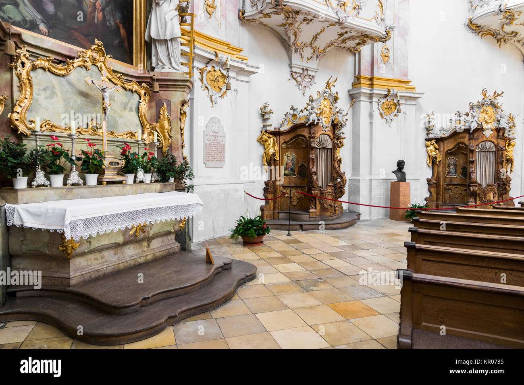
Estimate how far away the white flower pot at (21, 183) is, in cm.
423.2
